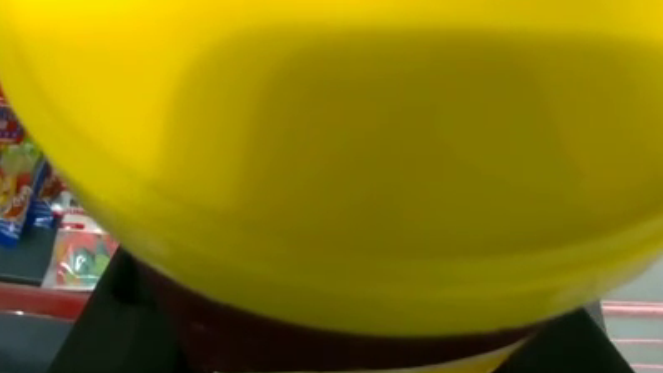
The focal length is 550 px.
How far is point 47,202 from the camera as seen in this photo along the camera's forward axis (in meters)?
0.609

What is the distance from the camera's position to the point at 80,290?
0.583 m

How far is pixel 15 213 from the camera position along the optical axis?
23.13 inches

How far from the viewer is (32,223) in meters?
0.600

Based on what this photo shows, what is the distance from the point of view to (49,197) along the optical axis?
2.001 feet
